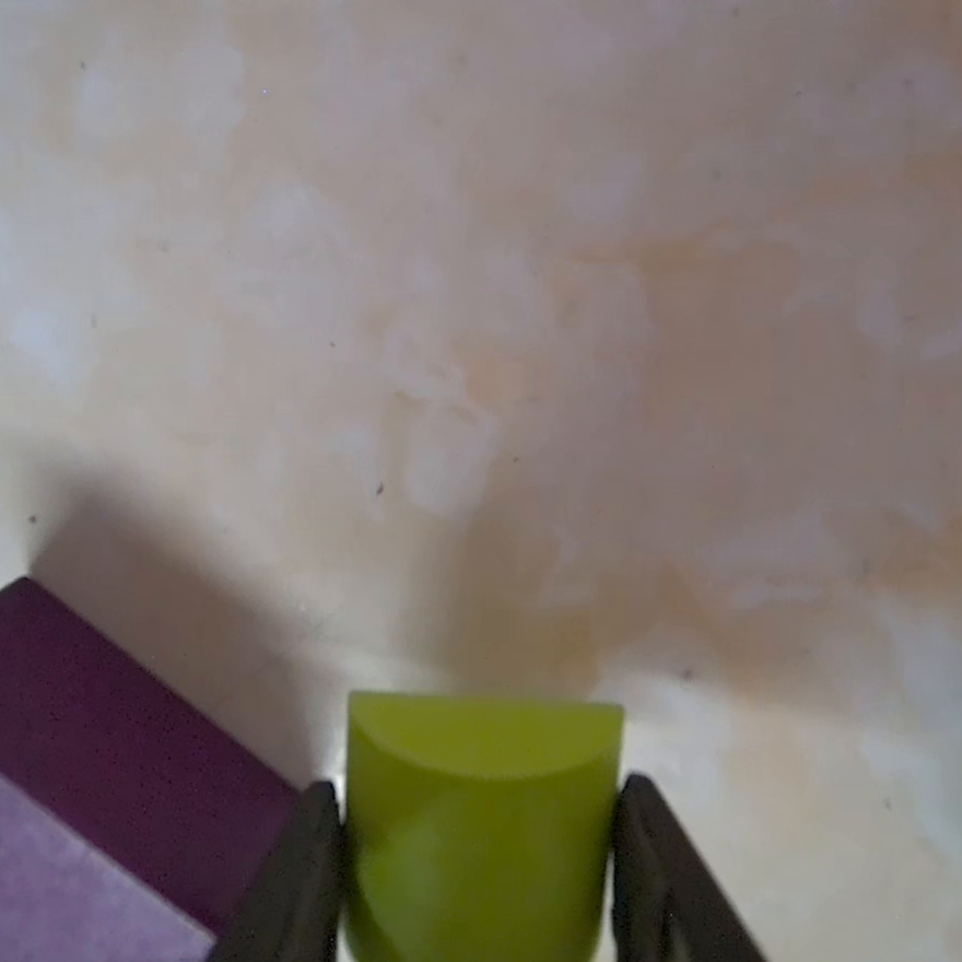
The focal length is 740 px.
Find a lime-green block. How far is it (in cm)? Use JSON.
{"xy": [473, 859], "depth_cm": 8.6}
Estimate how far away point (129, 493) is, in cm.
11.7
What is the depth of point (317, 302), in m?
0.112
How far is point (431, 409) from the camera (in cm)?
11.4
